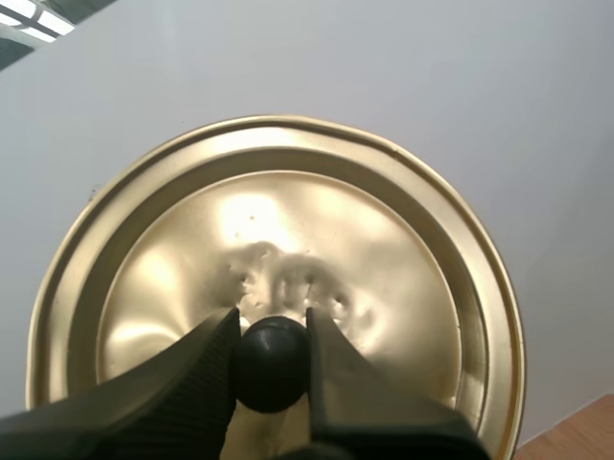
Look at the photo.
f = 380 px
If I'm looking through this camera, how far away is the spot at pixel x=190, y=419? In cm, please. 7.9 cm
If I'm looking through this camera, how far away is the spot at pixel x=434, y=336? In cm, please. 13.7 cm
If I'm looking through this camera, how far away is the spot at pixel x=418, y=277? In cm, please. 14.0 cm
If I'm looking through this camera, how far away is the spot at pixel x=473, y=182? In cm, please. 44.1 cm
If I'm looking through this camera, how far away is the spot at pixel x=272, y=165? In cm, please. 14.3 cm
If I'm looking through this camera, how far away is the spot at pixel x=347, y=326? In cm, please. 13.6 cm
